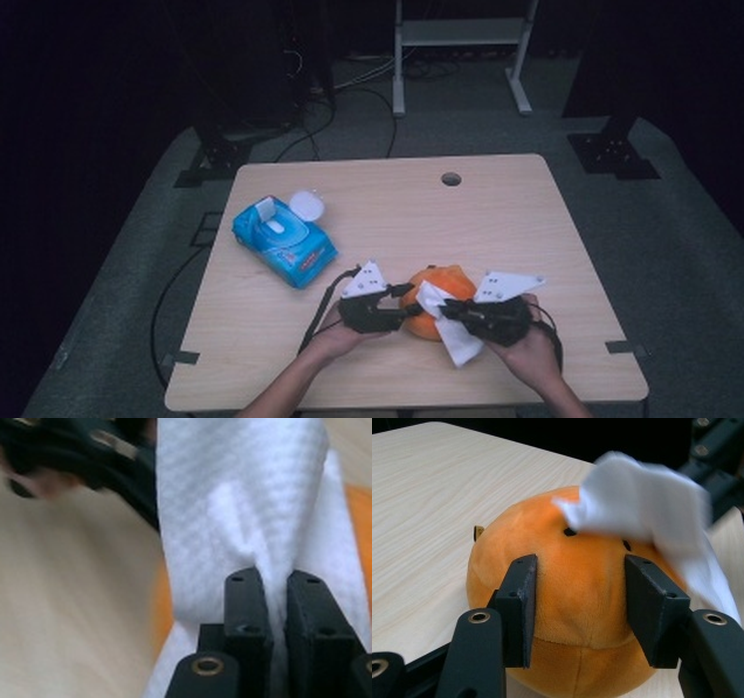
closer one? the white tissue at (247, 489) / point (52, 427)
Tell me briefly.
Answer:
Pretty sure it's the white tissue at (247, 489).
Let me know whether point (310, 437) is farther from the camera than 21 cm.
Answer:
nope
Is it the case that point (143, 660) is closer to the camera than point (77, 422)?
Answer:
nope
